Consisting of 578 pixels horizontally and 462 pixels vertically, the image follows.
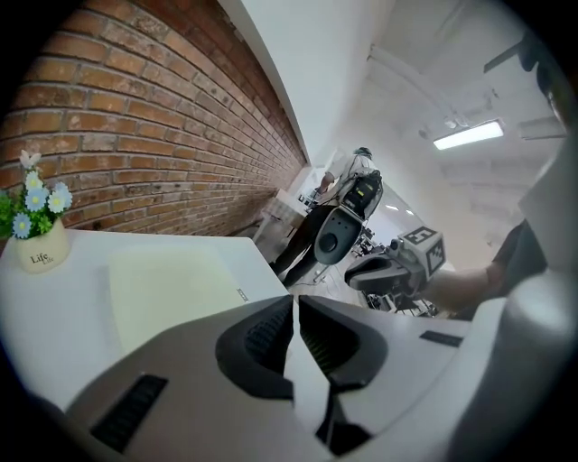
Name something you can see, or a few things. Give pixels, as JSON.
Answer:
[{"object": "brick wall", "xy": [153, 118]}]

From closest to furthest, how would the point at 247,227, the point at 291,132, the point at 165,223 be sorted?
1. the point at 165,223
2. the point at 291,132
3. the point at 247,227

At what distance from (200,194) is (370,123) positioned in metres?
3.398

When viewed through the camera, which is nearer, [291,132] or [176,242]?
[176,242]

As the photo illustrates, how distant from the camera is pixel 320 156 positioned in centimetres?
254.2

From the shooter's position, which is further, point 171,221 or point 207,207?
point 207,207

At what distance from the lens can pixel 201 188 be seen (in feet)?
2.380

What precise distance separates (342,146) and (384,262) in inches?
122.36

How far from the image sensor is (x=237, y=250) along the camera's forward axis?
0.466 m

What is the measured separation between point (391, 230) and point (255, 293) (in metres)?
5.060

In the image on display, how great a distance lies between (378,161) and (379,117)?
39.66 inches

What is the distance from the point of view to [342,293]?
2269 millimetres

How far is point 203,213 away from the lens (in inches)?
35.12

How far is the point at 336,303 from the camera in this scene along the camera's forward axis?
3.39 inches

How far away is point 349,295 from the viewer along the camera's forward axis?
2.344 meters

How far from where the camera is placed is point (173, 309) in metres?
0.201

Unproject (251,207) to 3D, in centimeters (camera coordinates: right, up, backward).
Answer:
(-51.2, 30.4, -168.8)

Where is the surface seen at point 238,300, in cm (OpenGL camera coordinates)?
(-13.7, -18.1, -32.0)
